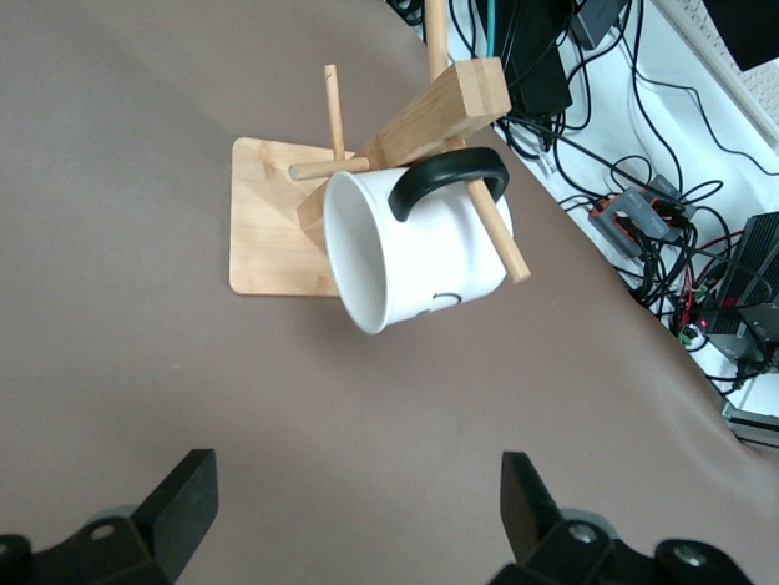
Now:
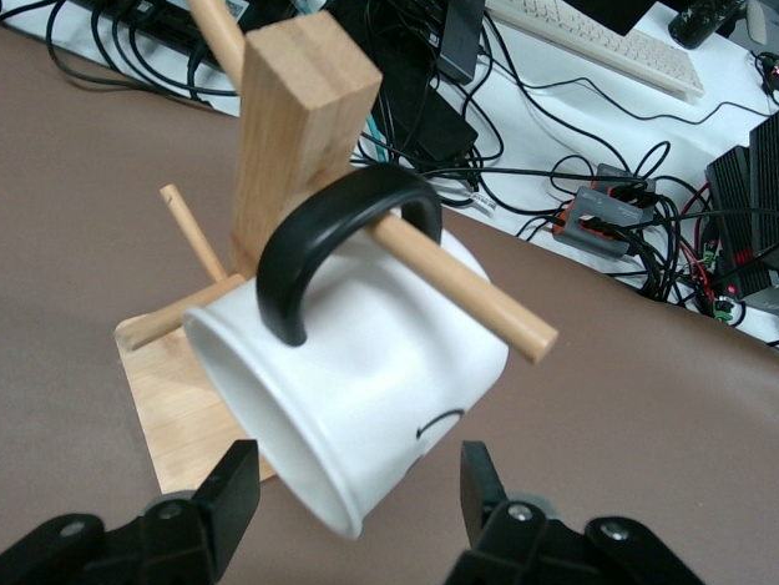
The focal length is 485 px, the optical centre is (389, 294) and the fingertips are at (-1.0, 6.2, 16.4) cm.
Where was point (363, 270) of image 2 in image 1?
[450, 197]
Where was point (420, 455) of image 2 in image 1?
[428, 309]
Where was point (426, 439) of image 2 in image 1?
[435, 303]
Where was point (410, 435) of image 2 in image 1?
[430, 295]
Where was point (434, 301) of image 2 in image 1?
[479, 232]
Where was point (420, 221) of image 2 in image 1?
[493, 188]
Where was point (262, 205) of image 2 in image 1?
[411, 135]
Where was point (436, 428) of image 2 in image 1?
[443, 300]
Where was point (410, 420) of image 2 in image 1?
[435, 287]
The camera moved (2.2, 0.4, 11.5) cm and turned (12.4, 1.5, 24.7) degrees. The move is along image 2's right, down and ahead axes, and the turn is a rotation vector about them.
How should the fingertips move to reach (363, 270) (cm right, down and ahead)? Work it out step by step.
Match in image 1: (450, 197)
Lens distortion: small
Without the rotation = (450, 197) rotated by (-12.4, -1.5, -24.7) degrees = (413, 287)
Parallax in x = 413 - 363 = 50 px
Pixels from centre = 413 - 389 = 24 px
Depth = (focal length * move right - pixels from centre * move ahead) / parallax = (485 * 2.2 - 24 * 11.5) / 50 = (1067 - 276) / 50 = 791 / 50 = 15.8 cm
Right of the camera = (x - centre x) * depth / focal length = (363 - 389) * 15.8 / 485 = -0.8 cm
Down from the camera = (y - centre y) * depth / focal length = (270 - 294) * 15.8 / 485 = -0.8 cm
From the fingertips = (right, down, depth) - fingertips = (-0.8, -0.8, 15.8) - (-1.0, 6.2, 16.4) = (0.2, -7.0, -0.6) cm
Between the fingers? no
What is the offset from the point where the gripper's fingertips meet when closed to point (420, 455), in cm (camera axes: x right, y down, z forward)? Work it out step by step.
Match in image 1: (428, 309)
Lens distortion: small
Without the rotation = (428, 309) rotated by (-12.4, -1.5, -24.7) degrees = (442, 397)
Parallax in y = 397 - 455 = -58 px
Pixels from centre = 397 - 294 = 103 px
Depth = (focal length * move down - pixels from centre * move ahead) / parallax = (485 * 0.4 - 103 * 11.5) / (-58) = (194 - 1184.5) / (-58) = -990.5 / (-58) = 17.1 cm
Right of the camera = (x - centre x) * depth / focal length = (420 - 389) * 17.1 / 485 = 1.1 cm
Down from the camera = (y - centre y) * depth / focal length = (455 - 294) * 17.1 / 485 = 5.7 cm
From the fingertips = (right, down, depth) - fingertips = (1.1, 5.7, 17.1) - (-1.0, 6.2, 16.4) = (2.1, -0.5, 0.7) cm
Between the fingers? maybe
